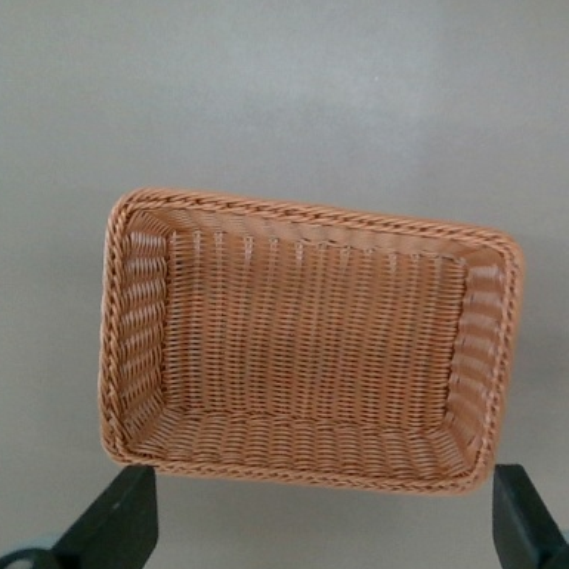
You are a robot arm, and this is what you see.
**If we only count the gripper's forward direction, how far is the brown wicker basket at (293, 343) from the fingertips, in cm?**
37.6 cm

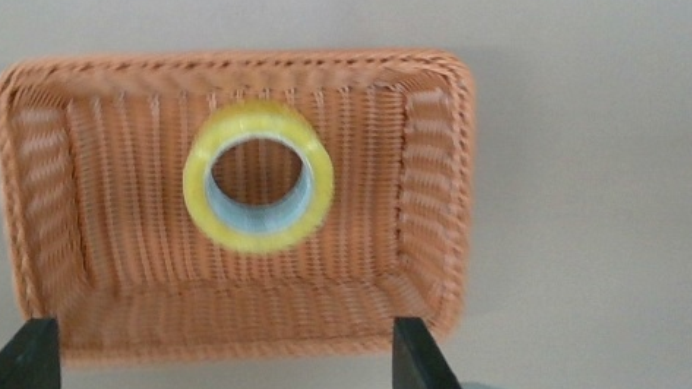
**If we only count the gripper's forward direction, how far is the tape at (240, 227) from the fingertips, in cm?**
26.9 cm

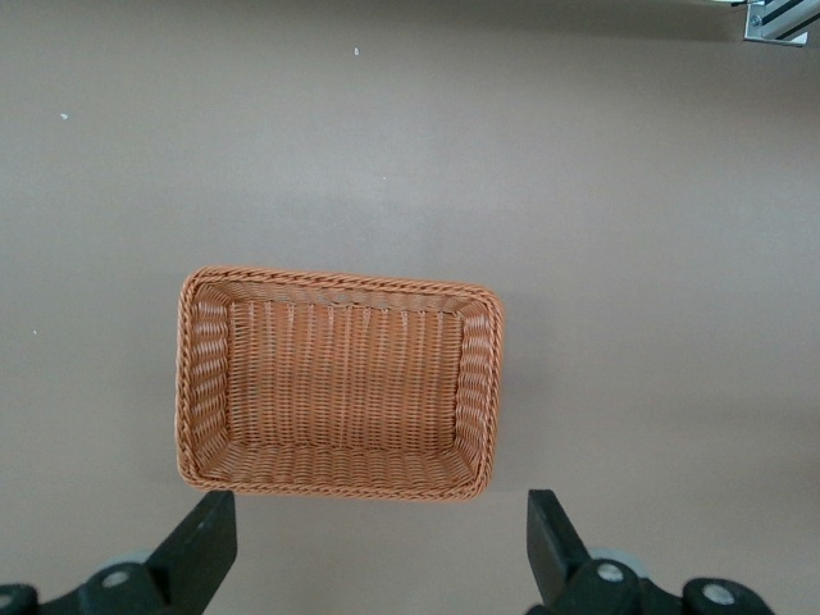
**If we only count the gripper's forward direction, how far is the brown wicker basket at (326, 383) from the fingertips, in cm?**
42.7 cm

